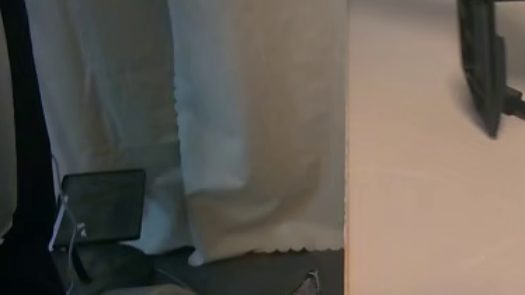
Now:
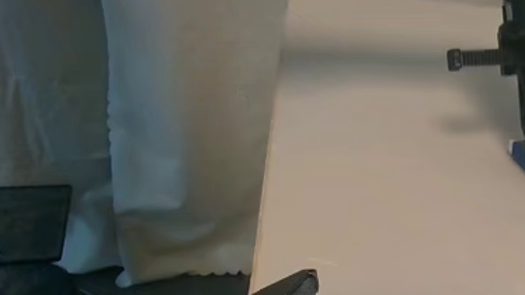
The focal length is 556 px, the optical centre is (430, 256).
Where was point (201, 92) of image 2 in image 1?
[261, 71]
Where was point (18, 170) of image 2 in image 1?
[97, 157]
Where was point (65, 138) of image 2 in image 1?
[137, 124]
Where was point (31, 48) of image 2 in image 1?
[105, 38]
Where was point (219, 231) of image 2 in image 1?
[282, 209]
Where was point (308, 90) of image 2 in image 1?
[379, 36]
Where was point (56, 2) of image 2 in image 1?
out of view
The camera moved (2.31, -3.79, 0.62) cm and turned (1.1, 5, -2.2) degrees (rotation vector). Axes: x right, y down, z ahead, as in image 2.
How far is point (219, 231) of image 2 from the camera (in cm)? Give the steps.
Match in image 1: (282, 209)
Lens distortion: small
With the camera's turn undone = (282, 209) rotated by (-1.1, -5, 2.2) degrees = (231, 212)
Shift in y = 212 - 231 = -19 px
Pixels from centre = 212 - 256 = -44 px
Depth = (focal length * move down - pixels from centre * move ahead) / shift = (556 * (-3.79) - (-44) * 0.62) / (-19) = (-2107.24 - (-27.28)) / (-19) = -2079.96 / (-19) = 109.5 cm
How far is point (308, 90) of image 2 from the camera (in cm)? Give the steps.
Match in image 1: (379, 36)
Lens distortion: small
With the camera's turn undone = (379, 36) rotated by (-1.1, -5, 2.2) degrees = (338, 43)
Shift in y = 43 - 90 = -47 px
Pixels from centre = 43 - 256 = -213 px
Depth = (focal length * move down - pixels from centre * move ahead) / shift = (556 * (-3.79) - (-213) * 0.62) / (-47) = (-2107.24 - (-132.06)) / (-47) = -1975.18 / (-47) = 42.0 cm
